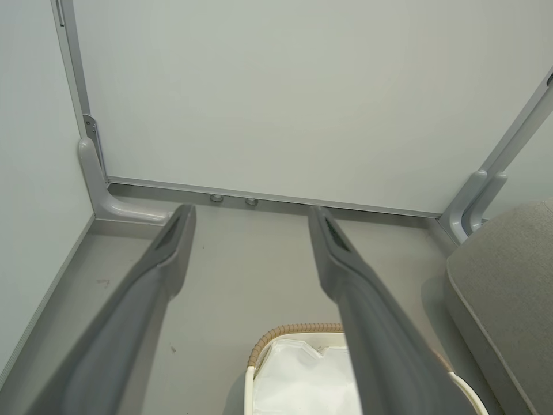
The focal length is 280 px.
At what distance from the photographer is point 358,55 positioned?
54.5 cm

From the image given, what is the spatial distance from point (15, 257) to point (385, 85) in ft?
2.319

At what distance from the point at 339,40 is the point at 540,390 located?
64.9cm

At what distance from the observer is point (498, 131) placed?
699 mm

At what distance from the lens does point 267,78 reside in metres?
0.550

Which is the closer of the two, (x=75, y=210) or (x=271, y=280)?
(x=75, y=210)

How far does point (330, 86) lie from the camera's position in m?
0.579

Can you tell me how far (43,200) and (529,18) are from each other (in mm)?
916

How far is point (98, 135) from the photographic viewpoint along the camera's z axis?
57.1 cm

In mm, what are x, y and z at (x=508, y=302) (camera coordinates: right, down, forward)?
(382, 158, 492)

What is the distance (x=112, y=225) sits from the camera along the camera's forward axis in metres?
0.642

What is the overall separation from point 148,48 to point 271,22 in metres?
0.232

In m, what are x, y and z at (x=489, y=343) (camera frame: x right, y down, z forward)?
(0.370, 0.237, 0.515)

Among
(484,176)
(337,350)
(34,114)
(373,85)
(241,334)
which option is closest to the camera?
(34,114)

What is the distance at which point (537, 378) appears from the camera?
1.433 feet

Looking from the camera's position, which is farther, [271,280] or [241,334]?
[271,280]

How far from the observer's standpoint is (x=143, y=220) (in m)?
0.578

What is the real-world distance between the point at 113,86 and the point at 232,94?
24.2cm

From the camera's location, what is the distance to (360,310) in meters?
0.070

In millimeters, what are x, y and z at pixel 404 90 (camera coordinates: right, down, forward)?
(269, -246, 604)

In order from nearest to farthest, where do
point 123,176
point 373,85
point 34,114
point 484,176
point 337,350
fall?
point 34,114
point 337,350
point 373,85
point 123,176
point 484,176

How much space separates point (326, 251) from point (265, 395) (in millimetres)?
402

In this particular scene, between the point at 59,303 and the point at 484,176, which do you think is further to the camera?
the point at 484,176
